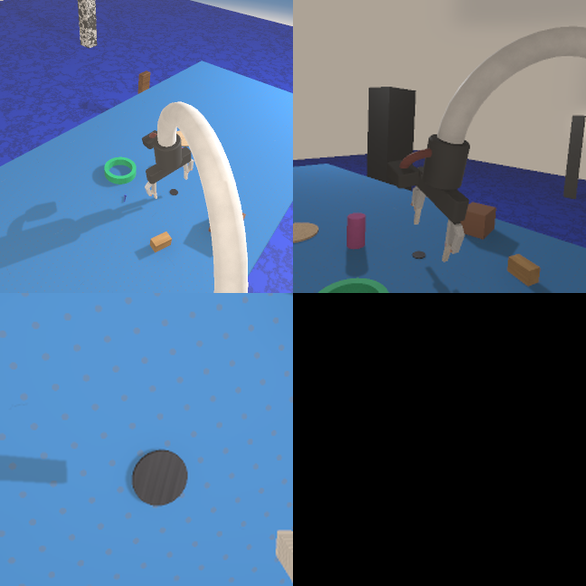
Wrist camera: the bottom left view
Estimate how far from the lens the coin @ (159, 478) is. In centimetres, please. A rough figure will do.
Roughly 18 centimetres.
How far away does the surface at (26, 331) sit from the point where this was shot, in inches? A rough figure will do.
Roughly 6 inches.
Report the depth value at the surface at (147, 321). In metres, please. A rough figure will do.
Roughly 0.16 metres.
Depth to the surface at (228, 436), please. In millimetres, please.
Roughly 182 millimetres.
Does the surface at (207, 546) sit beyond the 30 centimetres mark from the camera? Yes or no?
No.
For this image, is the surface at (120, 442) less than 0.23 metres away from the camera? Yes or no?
Yes.
